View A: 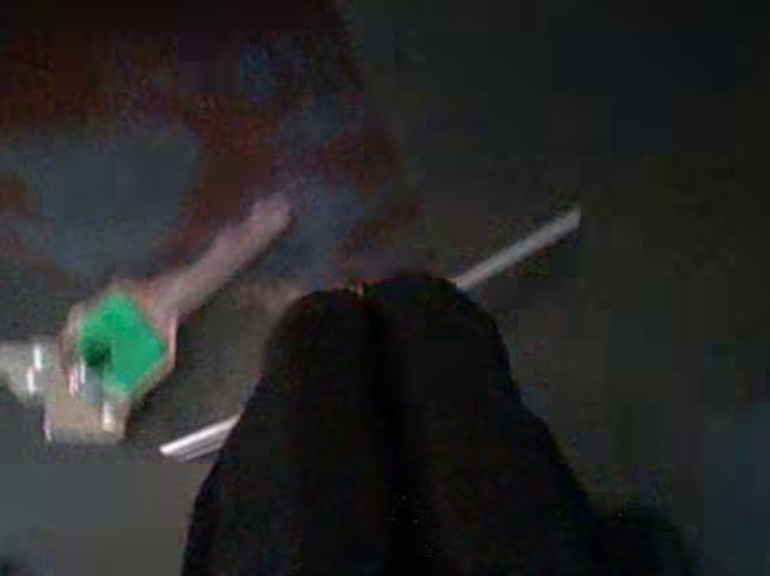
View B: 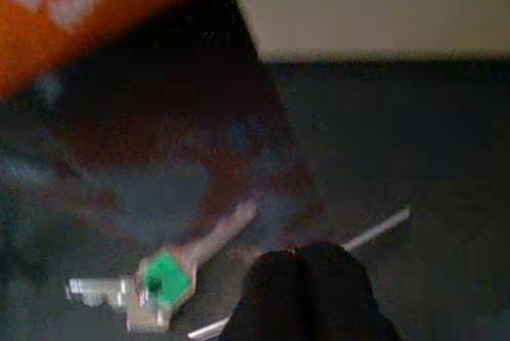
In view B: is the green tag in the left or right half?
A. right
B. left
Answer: B.
